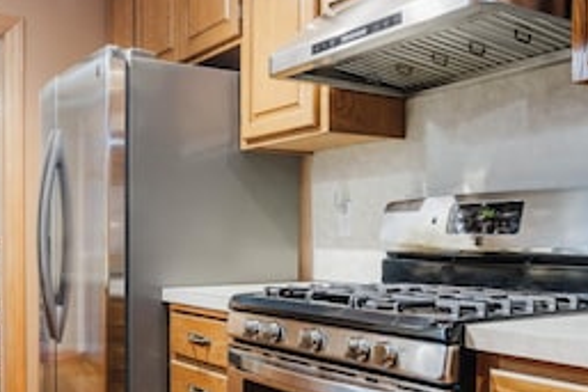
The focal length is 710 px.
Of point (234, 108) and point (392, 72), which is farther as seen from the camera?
point (234, 108)

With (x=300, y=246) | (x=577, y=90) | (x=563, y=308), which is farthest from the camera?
(x=300, y=246)

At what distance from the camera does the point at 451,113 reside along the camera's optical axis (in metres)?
2.25

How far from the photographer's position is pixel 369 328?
1.49m

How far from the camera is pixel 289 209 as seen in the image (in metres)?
2.74

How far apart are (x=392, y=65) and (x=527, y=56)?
13.7 inches

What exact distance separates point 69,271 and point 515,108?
1.60 metres

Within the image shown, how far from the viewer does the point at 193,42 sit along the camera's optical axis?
111 inches

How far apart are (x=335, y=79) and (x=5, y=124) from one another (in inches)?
71.0

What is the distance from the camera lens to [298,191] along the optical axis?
9.12 ft

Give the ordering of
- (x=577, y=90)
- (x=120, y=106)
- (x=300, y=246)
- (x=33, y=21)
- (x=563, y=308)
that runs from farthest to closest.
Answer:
(x=33, y=21), (x=300, y=246), (x=120, y=106), (x=577, y=90), (x=563, y=308)

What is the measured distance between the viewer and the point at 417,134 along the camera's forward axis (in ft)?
7.73

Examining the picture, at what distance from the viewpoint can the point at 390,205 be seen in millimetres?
2301

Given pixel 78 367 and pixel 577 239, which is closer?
pixel 577 239

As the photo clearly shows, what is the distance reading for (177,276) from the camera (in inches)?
94.5

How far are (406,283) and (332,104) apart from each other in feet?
1.94

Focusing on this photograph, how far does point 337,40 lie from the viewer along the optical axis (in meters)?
1.84

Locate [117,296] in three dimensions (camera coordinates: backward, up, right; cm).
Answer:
(-229, -34, -59)

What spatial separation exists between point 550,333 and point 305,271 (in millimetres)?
1530

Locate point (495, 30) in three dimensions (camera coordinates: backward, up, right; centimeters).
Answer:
(-180, 39, 47)

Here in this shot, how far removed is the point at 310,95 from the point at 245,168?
47cm

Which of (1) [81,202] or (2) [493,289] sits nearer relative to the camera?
(2) [493,289]

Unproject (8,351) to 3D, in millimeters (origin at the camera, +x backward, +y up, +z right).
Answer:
(-3173, -735, -1354)
